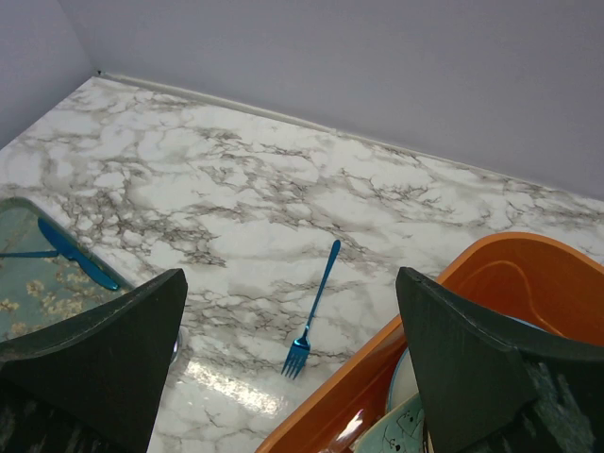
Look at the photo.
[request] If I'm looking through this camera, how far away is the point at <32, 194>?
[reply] around 64.5 centimetres
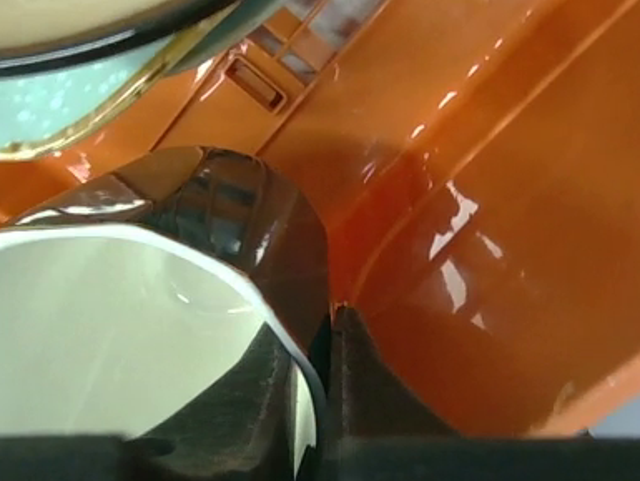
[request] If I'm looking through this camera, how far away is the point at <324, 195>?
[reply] around 26.1 centimetres
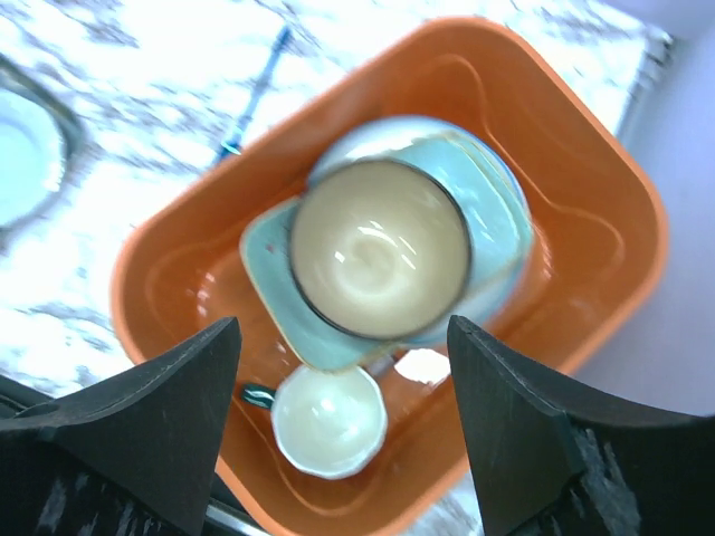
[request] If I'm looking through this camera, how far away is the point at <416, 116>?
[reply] around 44.6 centimetres
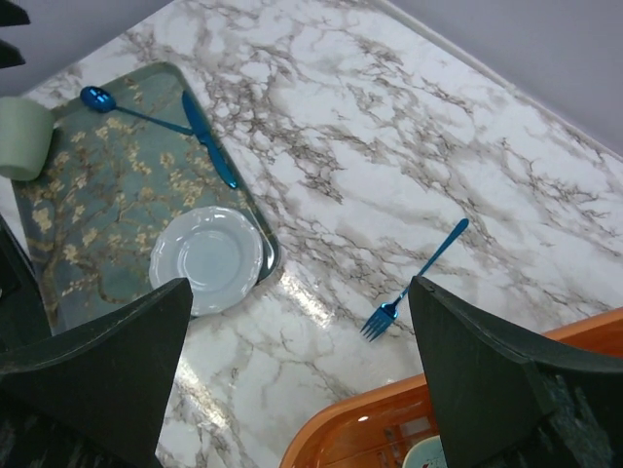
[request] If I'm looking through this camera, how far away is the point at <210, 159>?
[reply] around 57.8 centimetres
